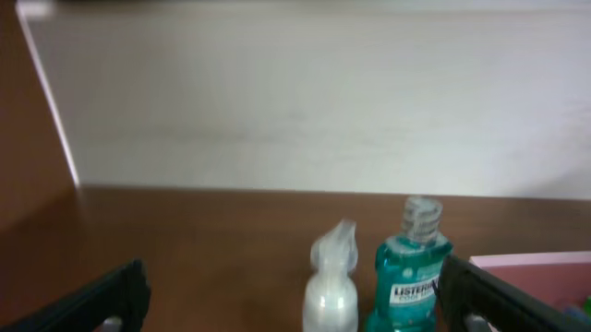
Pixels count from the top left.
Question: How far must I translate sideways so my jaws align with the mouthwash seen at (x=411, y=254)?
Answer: Something like 0.105 m to the right.

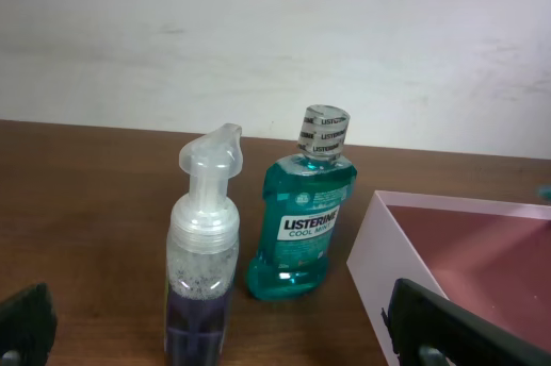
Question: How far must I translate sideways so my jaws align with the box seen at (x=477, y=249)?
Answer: Something like 0.260 m to the right.

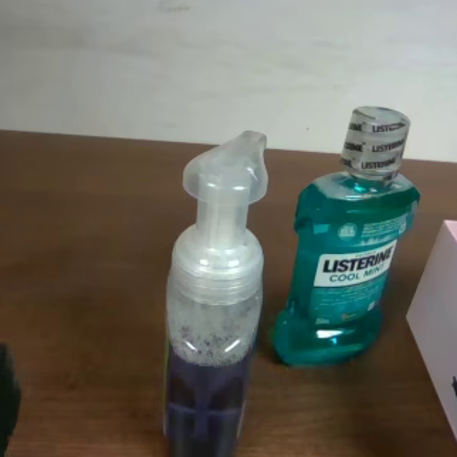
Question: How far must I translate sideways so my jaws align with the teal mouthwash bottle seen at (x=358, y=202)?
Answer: Something like 0.061 m to the right.

